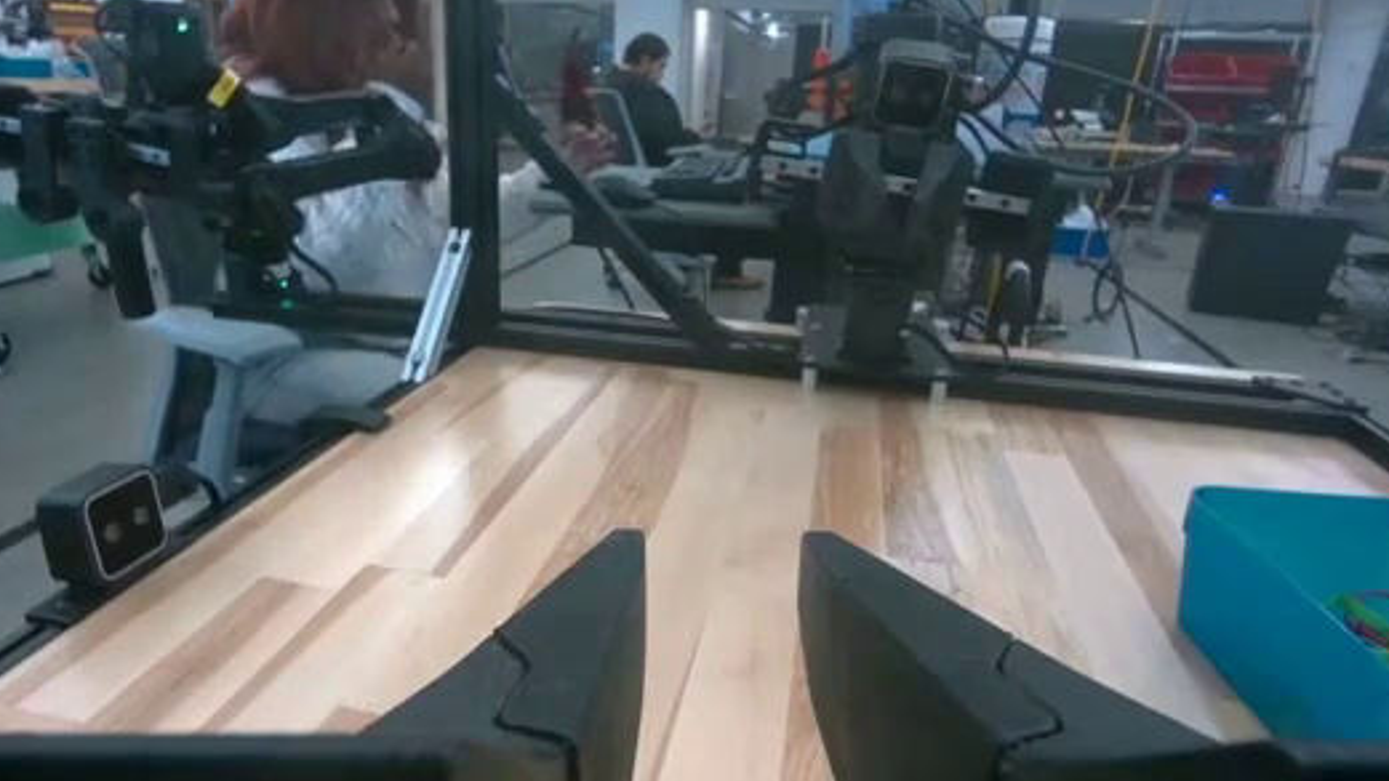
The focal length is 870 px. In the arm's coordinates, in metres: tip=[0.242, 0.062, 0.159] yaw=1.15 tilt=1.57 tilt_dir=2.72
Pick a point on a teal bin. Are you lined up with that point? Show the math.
Teal bin: pixel (1265, 579)
Where the gripper would land if lowered vertically: below the picture
Gap right in the picture ≈ 0.258 m
Gap up in the picture ≈ 0.210 m
Picture right, in the arm's axes = (cos(yaw), sin(yaw)) = (cos(1.15), sin(1.15)) = (0.408, 0.913)
Picture up, in the arm's axes = (-sin(yaw), cos(yaw)) = (-0.913, 0.408)
Move = gap right × picture right + gap up × picture up = 0.258 × (0.408, 0.913) + 0.210 × (-0.913, 0.408) = (-0.086, 0.321) m
Goal = tip + move = (0.242, 0.062) + (-0.086, 0.321) = (0.156, 0.383) m
Distance to move = √((-0.086)² + 0.321²) = 0.332 m
Lined up (within 0.02 m)? 0.332 ≥ 0.02, so no
